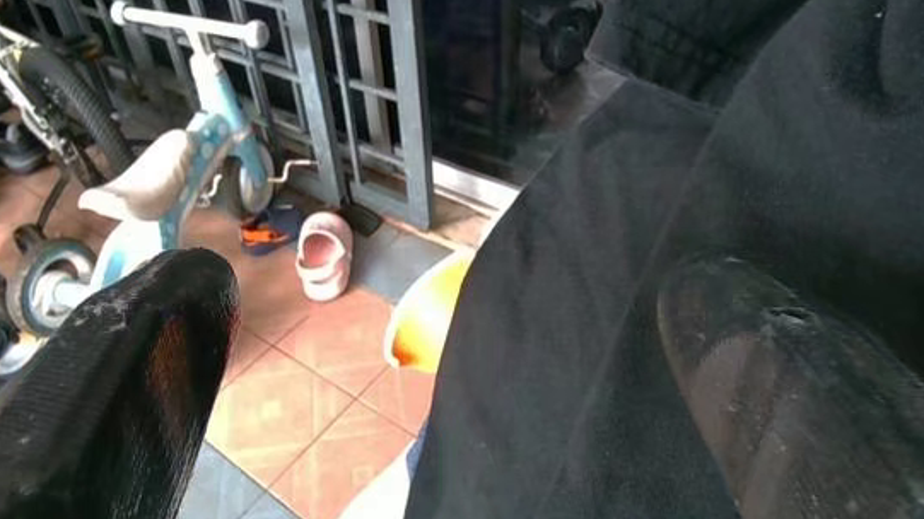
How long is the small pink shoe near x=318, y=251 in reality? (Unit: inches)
6 inches.

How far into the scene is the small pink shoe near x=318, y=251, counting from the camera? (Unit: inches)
47 inches.

